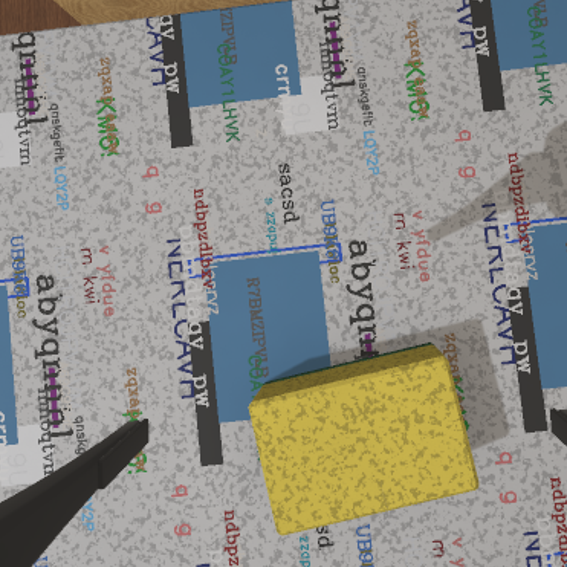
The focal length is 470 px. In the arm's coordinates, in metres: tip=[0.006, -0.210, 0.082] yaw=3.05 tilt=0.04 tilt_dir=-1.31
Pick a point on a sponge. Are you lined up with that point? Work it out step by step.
Sponge: pixel (361, 439)
Where the gripper would land: (350, 333)
Gap right in the image ≈ 0.004 m
Gap up in the image ≈ -0.046 m
Image right, in the arm's axes = (cos(yaw), sin(yaw)) = (cos(3.05), sin(3.05)) = (-0.996, 0.091)
Image up, in the arm's axes = (-sin(yaw), cos(yaw)) = (-0.091, -0.996)
Move = gap right * image right + gap up * image up = 0.004 * (-0.996, 0.091) + (-0.046) * (-0.091, -0.996) = (0.000, 0.046) m
New position = tip + move = (0.006, -0.210) + (0.000, 0.046) = (0.006, -0.164) m
Distance to move = sqrt(0.000^2 + 0.046^2) = 0.046 m
Lined up (within 0.02 m)? 0.046 >= 0.02, so no
